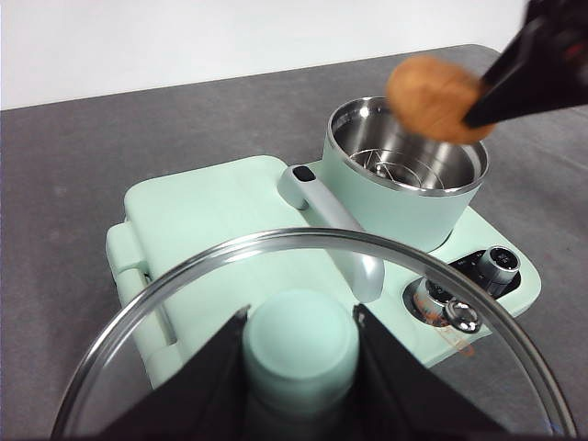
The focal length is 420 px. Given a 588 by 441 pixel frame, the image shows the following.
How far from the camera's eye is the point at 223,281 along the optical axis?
0.328 m

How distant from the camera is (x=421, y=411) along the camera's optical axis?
7.1 centimetres

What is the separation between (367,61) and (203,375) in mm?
861

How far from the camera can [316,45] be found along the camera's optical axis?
77.8 cm

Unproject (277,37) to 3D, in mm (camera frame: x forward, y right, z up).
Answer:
(726, -40, 319)

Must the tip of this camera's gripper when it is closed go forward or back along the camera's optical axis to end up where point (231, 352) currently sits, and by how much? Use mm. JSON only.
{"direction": "back", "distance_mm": 31}

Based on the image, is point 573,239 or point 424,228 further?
point 573,239

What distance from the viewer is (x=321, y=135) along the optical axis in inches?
25.40

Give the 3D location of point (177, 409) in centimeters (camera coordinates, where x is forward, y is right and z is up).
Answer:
(7.3, -2.2, -3.3)

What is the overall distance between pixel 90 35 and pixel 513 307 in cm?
62.3

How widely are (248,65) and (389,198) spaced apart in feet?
1.583

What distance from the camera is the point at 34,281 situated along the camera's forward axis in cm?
40.4

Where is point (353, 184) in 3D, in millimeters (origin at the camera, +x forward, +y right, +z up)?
(375, 47, 33)

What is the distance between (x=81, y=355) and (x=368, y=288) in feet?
0.827

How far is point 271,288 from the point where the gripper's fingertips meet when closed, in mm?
209

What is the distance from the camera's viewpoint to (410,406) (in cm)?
7.2

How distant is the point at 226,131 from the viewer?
619 millimetres

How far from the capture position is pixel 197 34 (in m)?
0.653

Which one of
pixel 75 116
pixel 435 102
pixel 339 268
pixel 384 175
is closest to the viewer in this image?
pixel 435 102

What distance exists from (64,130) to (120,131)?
7.2 cm

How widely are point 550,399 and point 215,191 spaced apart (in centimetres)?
32.7

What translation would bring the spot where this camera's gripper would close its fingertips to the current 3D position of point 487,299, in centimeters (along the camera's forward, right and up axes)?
(2.7, 6.6, 0.2)

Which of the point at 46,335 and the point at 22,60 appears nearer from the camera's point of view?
the point at 46,335

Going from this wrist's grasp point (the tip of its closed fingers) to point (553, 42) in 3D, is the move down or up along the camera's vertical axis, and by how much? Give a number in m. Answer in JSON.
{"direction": "up", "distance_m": 0.130}

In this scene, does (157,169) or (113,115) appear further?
(113,115)

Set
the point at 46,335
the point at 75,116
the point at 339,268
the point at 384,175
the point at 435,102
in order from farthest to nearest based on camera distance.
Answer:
the point at 75,116
the point at 384,175
the point at 46,335
the point at 339,268
the point at 435,102

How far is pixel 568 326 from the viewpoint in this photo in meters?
0.449
